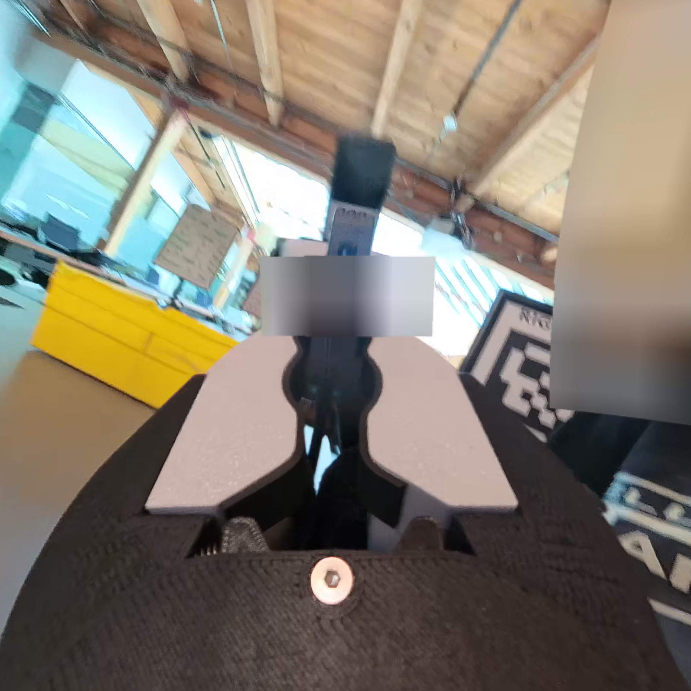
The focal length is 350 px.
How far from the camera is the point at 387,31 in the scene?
9.159 ft

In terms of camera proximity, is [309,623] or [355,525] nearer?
[309,623]

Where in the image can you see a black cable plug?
(362,176)

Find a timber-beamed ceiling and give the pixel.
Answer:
[324, 14]

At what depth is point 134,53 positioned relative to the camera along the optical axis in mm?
4204

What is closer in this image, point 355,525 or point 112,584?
point 112,584

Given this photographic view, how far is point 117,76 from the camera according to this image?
417.4cm

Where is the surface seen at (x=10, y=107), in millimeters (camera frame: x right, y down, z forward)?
(-4197, -2970, 4170)

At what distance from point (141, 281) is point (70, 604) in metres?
4.44

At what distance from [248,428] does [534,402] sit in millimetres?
598

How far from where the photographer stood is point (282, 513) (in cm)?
7.4

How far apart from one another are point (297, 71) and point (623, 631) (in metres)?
4.65

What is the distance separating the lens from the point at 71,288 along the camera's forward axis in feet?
1.32

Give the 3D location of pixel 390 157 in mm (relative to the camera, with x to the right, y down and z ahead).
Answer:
(31, -133, 246)

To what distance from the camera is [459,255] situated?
154.28 inches

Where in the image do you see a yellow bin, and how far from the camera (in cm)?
(122, 329), 40.0 cm

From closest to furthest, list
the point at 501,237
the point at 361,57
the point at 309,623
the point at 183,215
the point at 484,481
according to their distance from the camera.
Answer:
1. the point at 309,623
2. the point at 484,481
3. the point at 183,215
4. the point at 361,57
5. the point at 501,237

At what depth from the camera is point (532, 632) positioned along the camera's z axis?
4.6cm

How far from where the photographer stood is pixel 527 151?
131.58 inches

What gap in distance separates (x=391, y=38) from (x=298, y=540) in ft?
12.28
